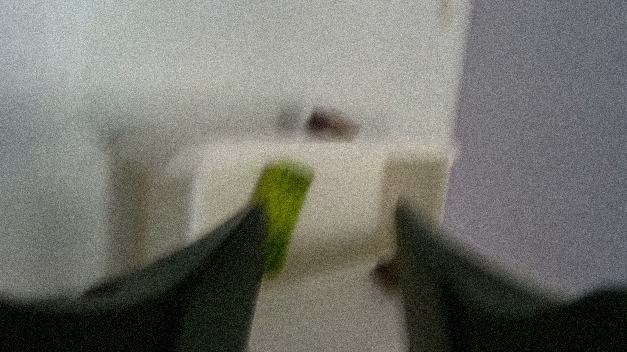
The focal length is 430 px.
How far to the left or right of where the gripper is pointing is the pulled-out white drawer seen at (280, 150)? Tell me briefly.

Just about 0.031 m to the left.

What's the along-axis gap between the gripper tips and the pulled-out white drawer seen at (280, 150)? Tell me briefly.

Close to 0.075 m.

